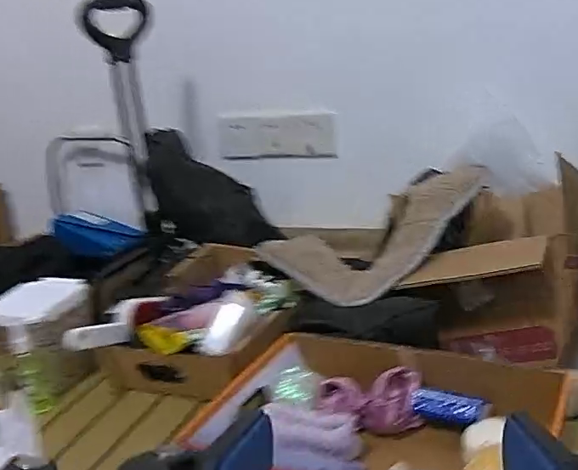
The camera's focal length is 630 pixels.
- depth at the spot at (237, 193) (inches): 44.6
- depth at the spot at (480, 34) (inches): 40.8
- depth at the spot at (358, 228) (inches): 49.0
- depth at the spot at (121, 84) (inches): 42.3
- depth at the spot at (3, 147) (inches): 60.9
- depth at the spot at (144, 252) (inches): 42.3
